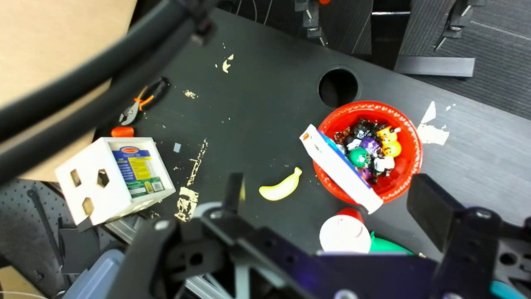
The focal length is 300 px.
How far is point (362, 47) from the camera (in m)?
1.279
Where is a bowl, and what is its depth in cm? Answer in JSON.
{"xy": [404, 166], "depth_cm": 50.5}
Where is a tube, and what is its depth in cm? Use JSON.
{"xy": [340, 168], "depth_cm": 49.9}
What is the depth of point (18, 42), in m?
0.563
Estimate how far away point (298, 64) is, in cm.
59.2
